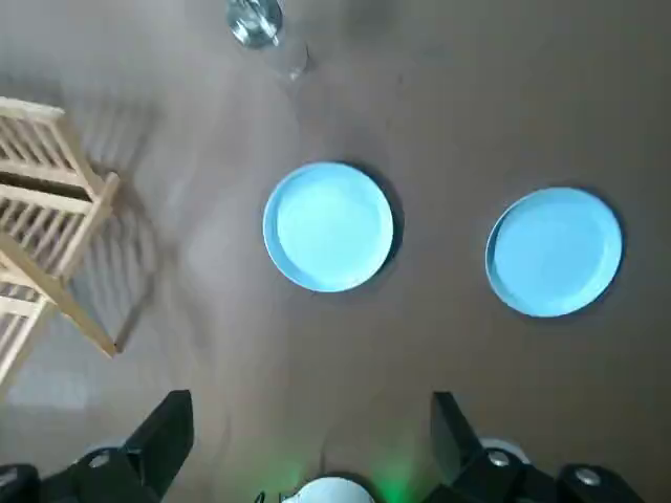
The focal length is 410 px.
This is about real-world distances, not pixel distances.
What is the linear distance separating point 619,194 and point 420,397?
0.415 meters

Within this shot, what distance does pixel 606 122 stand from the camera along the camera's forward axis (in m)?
0.537

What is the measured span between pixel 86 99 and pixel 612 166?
74.0 centimetres

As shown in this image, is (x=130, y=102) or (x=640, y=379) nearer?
(x=130, y=102)

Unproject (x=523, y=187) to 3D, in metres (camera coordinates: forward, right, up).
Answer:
(0.564, 0.261, 0.093)

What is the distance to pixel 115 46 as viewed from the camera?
553mm

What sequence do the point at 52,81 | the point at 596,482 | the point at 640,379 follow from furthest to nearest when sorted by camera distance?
1. the point at 640,379
2. the point at 52,81
3. the point at 596,482

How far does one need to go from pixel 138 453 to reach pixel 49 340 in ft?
2.324

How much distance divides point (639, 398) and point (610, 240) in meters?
0.265

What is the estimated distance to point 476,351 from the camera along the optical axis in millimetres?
625

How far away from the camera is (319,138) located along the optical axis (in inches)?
22.30

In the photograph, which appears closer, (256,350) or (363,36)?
(363,36)

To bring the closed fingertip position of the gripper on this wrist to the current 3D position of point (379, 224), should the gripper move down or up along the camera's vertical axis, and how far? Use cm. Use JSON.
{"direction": "up", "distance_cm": 9.6}

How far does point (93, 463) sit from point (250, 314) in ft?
1.797

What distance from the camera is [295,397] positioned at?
663mm

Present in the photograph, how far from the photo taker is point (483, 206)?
22.58 inches

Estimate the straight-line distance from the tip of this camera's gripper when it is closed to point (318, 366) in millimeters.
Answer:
508

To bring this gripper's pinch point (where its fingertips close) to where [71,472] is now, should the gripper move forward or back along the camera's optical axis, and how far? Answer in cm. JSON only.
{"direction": "back", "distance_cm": 6.3}

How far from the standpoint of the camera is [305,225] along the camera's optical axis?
594 mm

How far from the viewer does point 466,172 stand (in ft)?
1.851

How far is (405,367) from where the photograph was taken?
0.638 m

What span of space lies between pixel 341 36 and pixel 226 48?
155mm

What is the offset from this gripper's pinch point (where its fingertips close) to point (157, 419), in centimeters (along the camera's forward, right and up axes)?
(-4.0, -4.3, 0.7)

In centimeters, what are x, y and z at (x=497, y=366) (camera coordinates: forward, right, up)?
(62.8, 24.9, -17.6)

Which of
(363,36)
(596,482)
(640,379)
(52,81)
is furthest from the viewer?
(640,379)

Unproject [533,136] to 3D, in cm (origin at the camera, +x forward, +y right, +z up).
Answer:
(54.8, 26.7, 15.8)

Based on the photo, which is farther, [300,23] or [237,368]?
[237,368]
